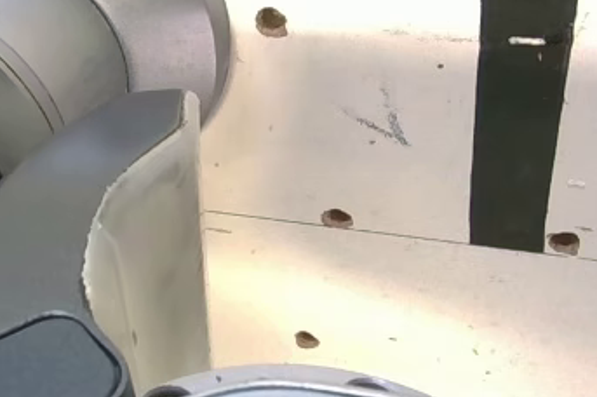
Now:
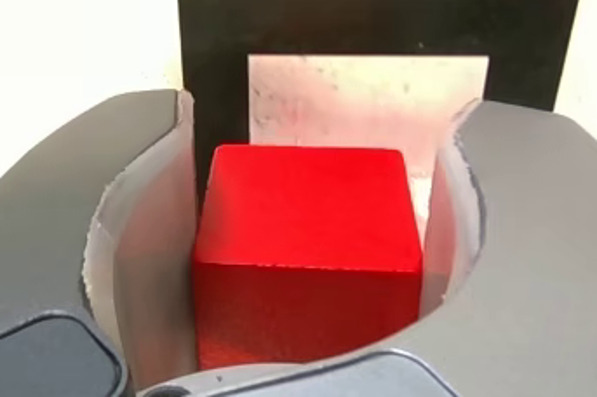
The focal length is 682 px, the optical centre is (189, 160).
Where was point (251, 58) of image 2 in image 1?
out of view
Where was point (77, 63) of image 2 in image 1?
out of view
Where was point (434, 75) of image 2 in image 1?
out of view
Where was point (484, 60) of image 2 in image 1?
out of view
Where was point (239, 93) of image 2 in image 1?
out of view
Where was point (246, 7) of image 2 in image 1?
out of view
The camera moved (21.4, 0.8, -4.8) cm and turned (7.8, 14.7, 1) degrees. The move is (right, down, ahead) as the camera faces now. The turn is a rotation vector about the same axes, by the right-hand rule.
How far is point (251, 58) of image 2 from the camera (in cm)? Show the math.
In image 1: out of view, so can't triangulate
Estimated depth ≈ 18.2 cm
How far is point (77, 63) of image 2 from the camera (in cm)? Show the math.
In image 1: out of view, so can't triangulate
Estimated depth ≈ 19.1 cm
